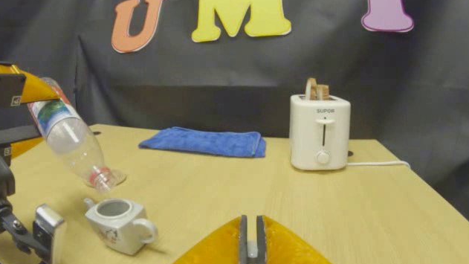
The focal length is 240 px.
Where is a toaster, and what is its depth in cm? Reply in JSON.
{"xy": [319, 132], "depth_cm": 46.5}
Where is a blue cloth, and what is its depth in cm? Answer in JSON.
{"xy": [203, 142], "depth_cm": 64.3}
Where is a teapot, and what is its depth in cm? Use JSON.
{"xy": [120, 224], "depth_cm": 18.6}
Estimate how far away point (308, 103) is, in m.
0.468
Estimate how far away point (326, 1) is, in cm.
59.7
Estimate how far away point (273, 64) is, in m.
0.698
